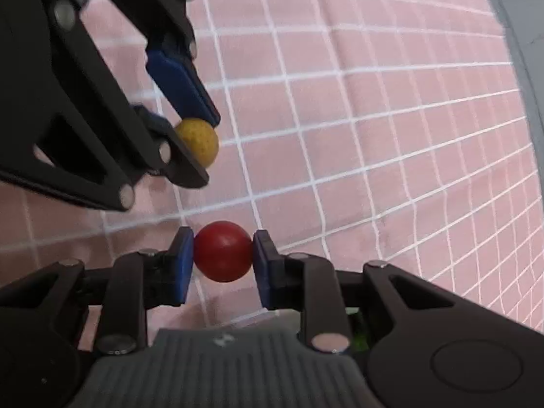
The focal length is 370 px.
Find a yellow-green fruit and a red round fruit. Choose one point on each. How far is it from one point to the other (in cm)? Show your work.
Yellow-green fruit: pixel (196, 133), depth ≈ 15.1 cm
Red round fruit: pixel (223, 245), depth ≈ 13.6 cm
Offset across the image ≈ 4.5 cm
Depth offset = 15.1 - 13.6 = 1.5 cm
Straight-line distance = √(offset across the image² + depth offset²) = √(4.5² + 1.5²) = 4.7 cm
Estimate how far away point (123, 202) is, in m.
0.092
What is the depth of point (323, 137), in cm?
25.4
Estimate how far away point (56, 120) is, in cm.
7.1
